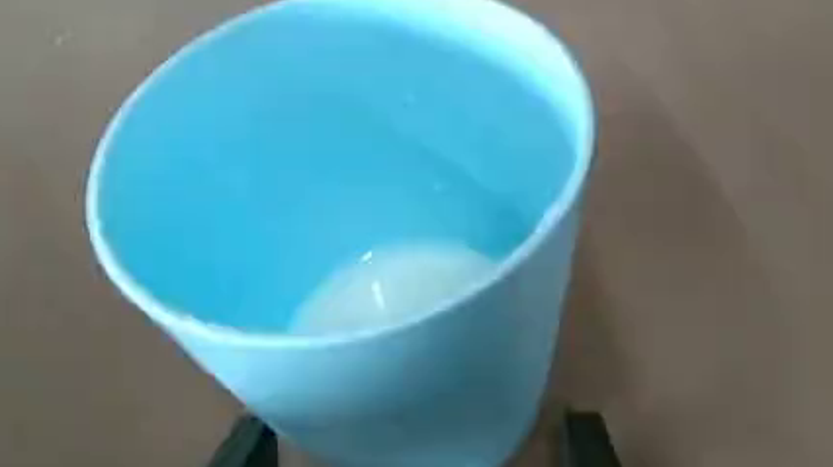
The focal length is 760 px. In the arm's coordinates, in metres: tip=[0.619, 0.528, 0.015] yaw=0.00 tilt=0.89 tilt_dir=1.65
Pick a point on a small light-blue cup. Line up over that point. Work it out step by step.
Small light-blue cup: at (345, 122)
Where the gripper would land: (433, 461)
Offset right in the picture ≈ -0.010 m
Offset up in the picture ≈ 0.040 m
Picture right, in the arm's axes = (cos(yaw), sin(yaw)) = (cos(0.00), sin(0.00)) = (1.000, 0.000)
Picture up, in the arm's axes = (-sin(yaw), cos(yaw)) = (0.000, 1.000)
Move = offset right · picture right + offset up · picture up = -0.010 · (1.000, 0.000) + 0.040 · (0.000, 1.000) = (-0.010, 0.040) m
New position = tip + move = (0.619, 0.528) + (-0.010, 0.040) = (0.609, 0.568) m
Length of the move = √((-0.010)² + 0.040²) = 0.041 m
Lined up to begin with (within 0.02 m)? 0.041 ≥ 0.02, so no
